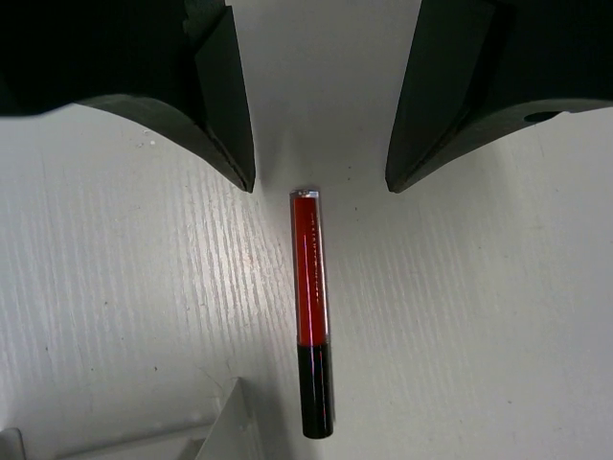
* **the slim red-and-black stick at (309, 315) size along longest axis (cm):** 11
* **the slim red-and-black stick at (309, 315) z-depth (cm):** 16
